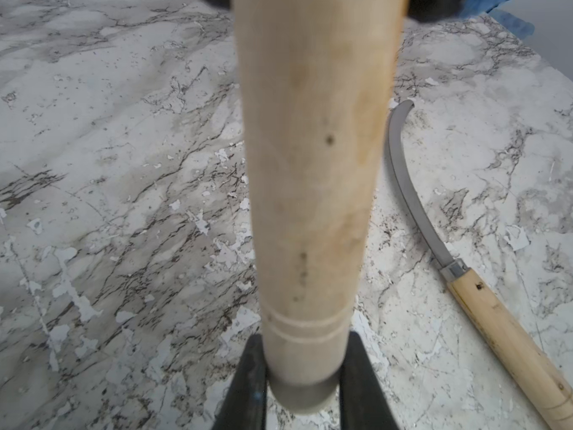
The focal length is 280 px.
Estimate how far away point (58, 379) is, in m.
0.135
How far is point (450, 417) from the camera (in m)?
0.164
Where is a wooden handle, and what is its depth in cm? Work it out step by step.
Position in the image: (568, 416)
Edges: (509, 373), (539, 348)
Span in the image = √((539 − 509)² + (373 − 348)²) = 39 px
Real span ≈ 2.2 cm
Depth = focal length × real span ÷ span in the image = 280 × 2.2 ÷ 39 = 15.8 cm
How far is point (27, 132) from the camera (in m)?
0.188
